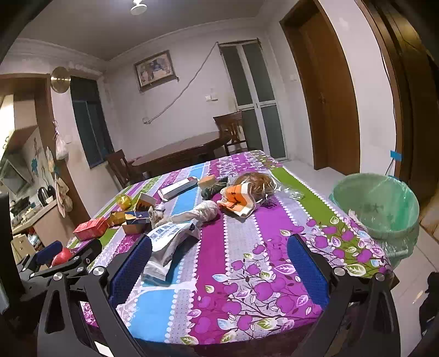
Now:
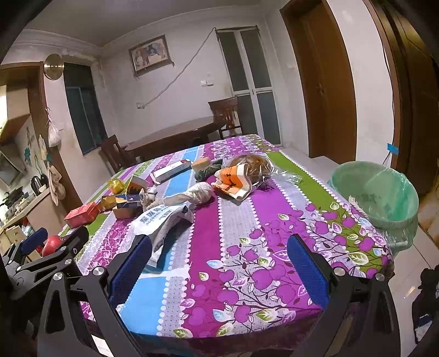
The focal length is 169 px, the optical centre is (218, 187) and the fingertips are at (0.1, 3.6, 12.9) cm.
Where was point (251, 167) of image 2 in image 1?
[255, 185]
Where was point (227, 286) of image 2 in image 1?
[231, 297]
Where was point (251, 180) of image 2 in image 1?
[255, 198]
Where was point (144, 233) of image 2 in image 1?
[153, 249]
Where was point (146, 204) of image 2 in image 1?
[155, 221]
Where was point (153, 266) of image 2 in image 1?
[162, 279]
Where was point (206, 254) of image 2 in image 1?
[212, 268]
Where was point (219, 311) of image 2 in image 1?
[223, 321]
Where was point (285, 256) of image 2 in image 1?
[285, 270]
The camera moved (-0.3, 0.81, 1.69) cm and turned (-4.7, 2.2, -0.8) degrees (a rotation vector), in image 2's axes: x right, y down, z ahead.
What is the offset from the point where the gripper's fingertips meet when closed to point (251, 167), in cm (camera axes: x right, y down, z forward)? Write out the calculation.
Same point in image 1: (255, 185)
Lens distortion: small
Without the rotation = (255, 185) rotated by (4.7, -2.2, 0.8) degrees = (249, 172)
Parallax in y = 172 - 167 = 5 px, too small to triangulate
Depth ≈ 34.9 cm
Right of the camera = (x - centre x) * depth / focal length = (251 - 218) * 34.9 / 169 = 6.8 cm
Down from the camera = (y - centre y) * depth / focal length = (167 - 187) * 34.9 / 169 = -4.1 cm
Offset = (right, down, depth) - fingertips = (6.8, -4.1, 34.9) - (0.1, 3.6, 12.9) = (6.7, -7.7, 22.0) cm
Between the fingers? no
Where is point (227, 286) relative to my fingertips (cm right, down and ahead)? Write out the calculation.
Same point in image 1: (231, 297)
Lens distortion: too large to triangulate
Depth ≈ 16.5 cm
Right of the camera ≈ 1.0 cm
Down from the camera ≈ 10.9 cm
Offset = (right, down, depth) - fingertips = (1.0, 10.9, 16.5) - (0.1, 3.6, 12.9) = (0.9, 7.3, 3.6) cm
Between the fingers? no
